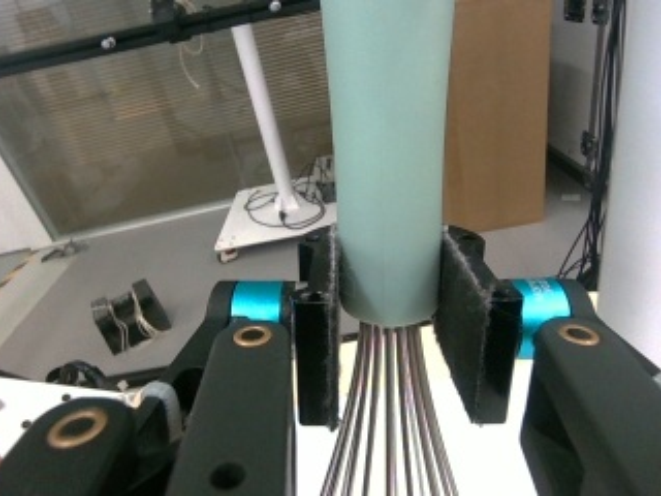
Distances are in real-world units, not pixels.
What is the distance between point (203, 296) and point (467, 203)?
1.134m

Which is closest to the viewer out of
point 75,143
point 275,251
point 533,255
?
point 533,255

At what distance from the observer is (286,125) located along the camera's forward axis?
2333 millimetres

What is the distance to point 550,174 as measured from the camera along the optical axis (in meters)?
2.149

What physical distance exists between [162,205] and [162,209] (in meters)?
0.027

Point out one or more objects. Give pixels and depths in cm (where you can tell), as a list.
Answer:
- wires (389, 424)
- handle (389, 156): 8.5 cm

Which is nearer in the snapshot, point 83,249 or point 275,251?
point 275,251

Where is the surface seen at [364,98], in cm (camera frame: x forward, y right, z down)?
(8.2, 0.6, -2.7)

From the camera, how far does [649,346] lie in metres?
0.114

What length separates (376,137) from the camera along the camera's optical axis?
0.275 feet

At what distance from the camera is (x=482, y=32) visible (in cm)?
147.9

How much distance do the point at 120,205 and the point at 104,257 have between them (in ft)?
1.257

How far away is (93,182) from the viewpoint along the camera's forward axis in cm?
253.8

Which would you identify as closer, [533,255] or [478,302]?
[478,302]

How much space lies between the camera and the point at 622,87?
97mm

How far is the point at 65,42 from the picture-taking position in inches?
34.86

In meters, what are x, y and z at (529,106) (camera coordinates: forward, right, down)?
(1.616, 0.730, -0.518)

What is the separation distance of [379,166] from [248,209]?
2260 millimetres
